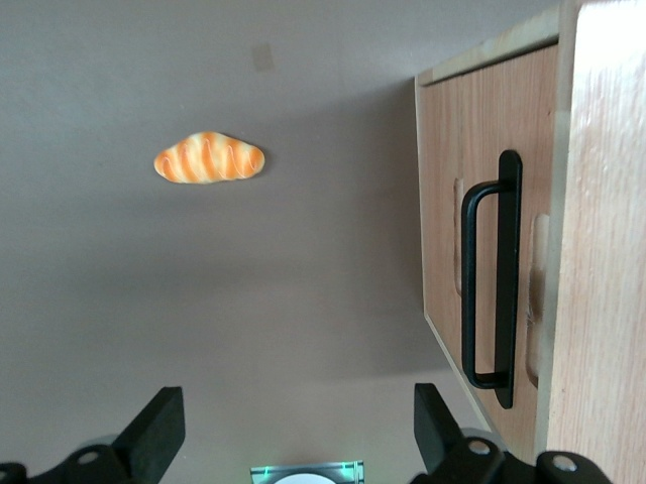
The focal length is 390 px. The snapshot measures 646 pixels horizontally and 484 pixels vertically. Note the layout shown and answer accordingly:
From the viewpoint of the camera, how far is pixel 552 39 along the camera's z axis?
0.205m

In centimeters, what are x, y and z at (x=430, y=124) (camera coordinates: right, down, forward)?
(11.9, -14.2, 44.8)

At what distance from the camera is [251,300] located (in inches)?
22.70

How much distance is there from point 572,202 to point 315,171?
35.7 cm

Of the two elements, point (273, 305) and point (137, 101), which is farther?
point (273, 305)

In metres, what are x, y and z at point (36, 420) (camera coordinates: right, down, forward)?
(-0.469, 0.281, 0.632)

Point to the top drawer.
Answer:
(483, 202)

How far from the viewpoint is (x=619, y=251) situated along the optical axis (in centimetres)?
21.3

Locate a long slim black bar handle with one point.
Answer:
(494, 277)

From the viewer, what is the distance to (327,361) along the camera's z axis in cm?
60.9

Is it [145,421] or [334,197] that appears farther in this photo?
[334,197]

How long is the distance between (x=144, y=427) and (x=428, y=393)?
0.091m

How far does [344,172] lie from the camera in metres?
0.523

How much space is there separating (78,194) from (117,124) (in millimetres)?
112

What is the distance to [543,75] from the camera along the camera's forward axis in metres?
0.217

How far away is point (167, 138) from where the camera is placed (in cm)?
50.6

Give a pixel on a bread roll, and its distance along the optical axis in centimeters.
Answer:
[208, 158], 47.9 centimeters

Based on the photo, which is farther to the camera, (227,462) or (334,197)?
(227,462)

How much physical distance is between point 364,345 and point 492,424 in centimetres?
26.8

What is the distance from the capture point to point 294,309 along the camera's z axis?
581mm
